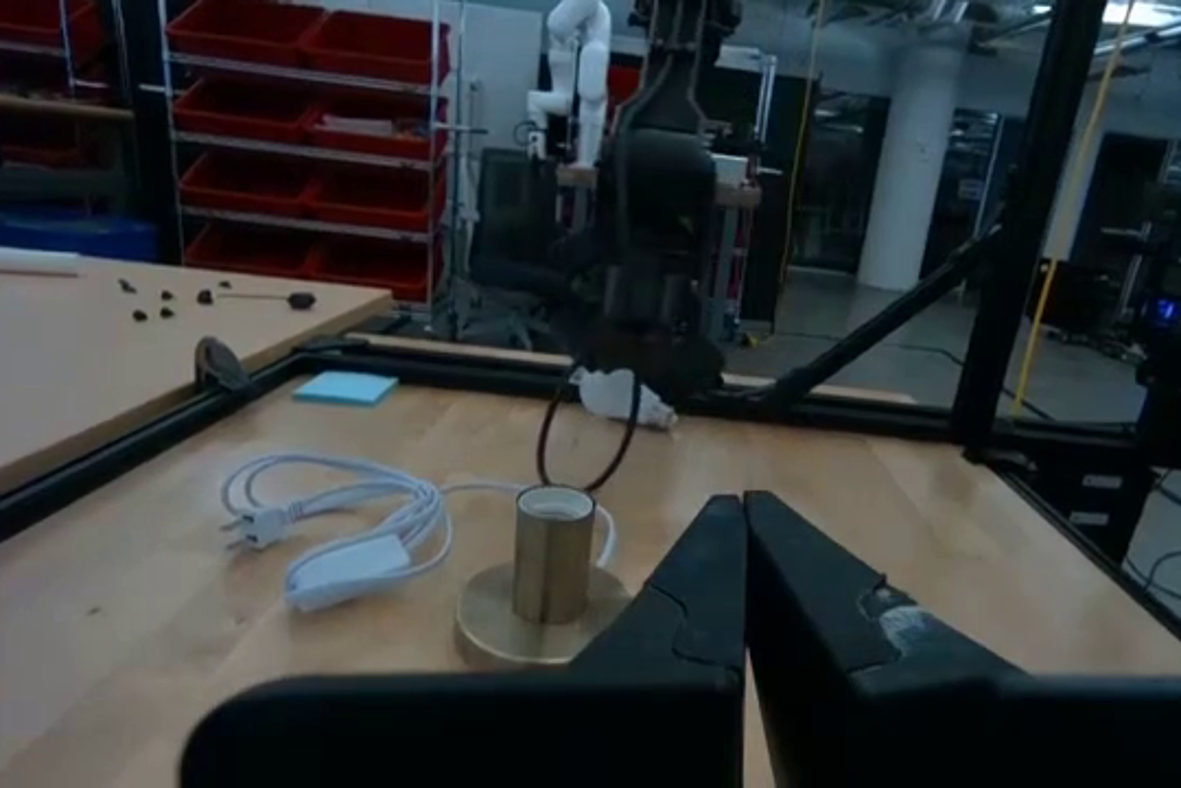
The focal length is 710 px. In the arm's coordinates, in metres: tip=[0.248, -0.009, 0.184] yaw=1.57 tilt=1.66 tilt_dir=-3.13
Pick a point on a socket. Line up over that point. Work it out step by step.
Socket: at (545, 581)
Where the gripper would land: below the picture
Offset right in the picture ≈ -0.060 m
Offset up in the picture ≈ 0.241 m
Picture right, in the arm's axes = (cos(yaw), sin(yaw)) = (cos(1.57), sin(1.57)) = (0.001, 1.000)
Picture up, in the arm's axes = (-sin(yaw), cos(yaw)) = (-1.000, 0.001)
Move = offset right × picture right + offset up × picture up = -0.060 × (0.001, 1.000) + 0.241 × (-1.000, 0.001) = (-0.241, -0.060) m
Target = tip + move = (0.248, -0.009) + (-0.241, -0.060) = (0.007, -0.069) m
Distance to move = √((-0.241)² + (-0.060)²) = 0.248 m
Already lined up (within 0.02 m)? 0.248 ≥ 0.02, so no
